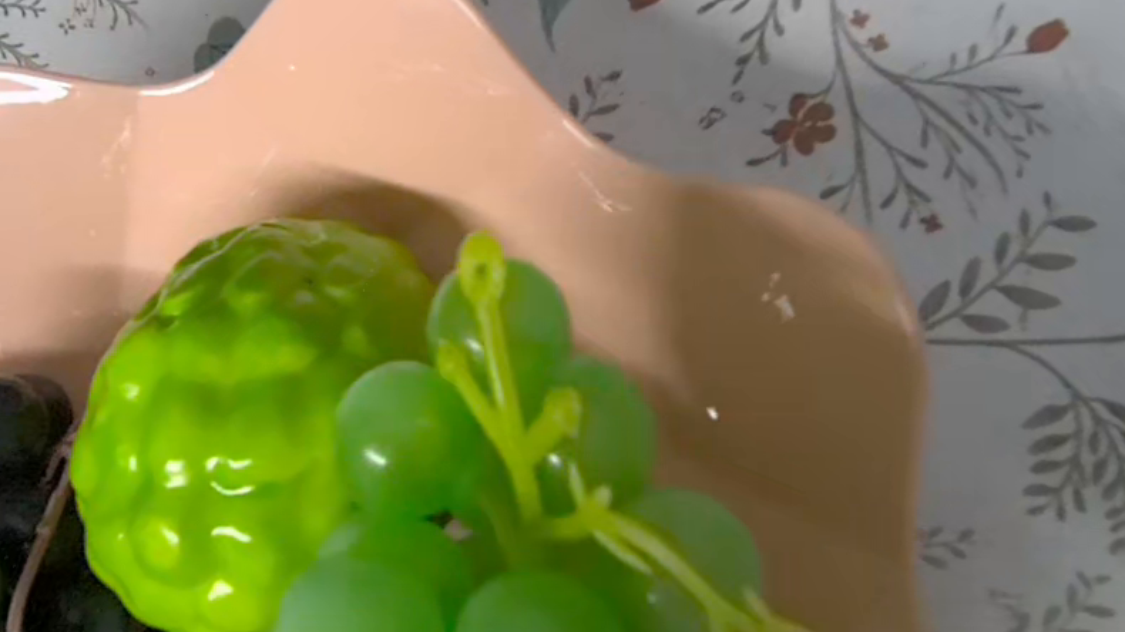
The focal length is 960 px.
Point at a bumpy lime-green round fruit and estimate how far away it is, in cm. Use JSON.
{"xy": [225, 453], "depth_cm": 14.9}
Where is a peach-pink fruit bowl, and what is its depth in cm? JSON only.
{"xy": [37, 171], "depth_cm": 20.0}
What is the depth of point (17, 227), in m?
0.205
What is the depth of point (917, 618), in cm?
14.2
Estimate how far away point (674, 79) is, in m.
0.223
